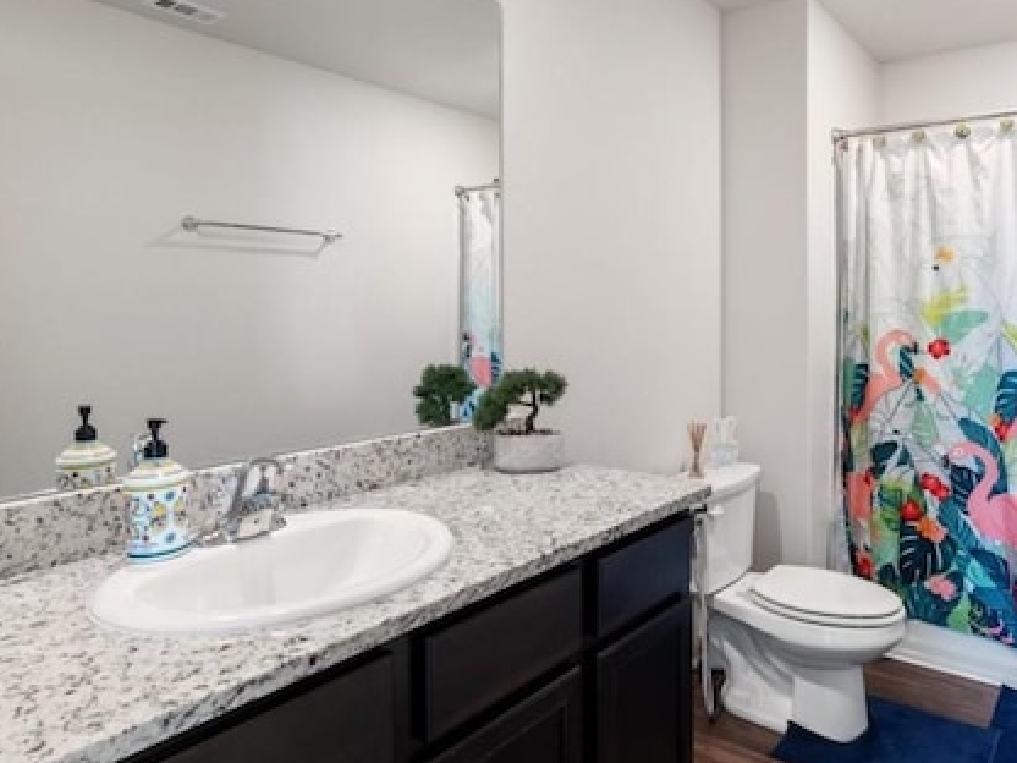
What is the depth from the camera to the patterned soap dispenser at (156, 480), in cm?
110.7
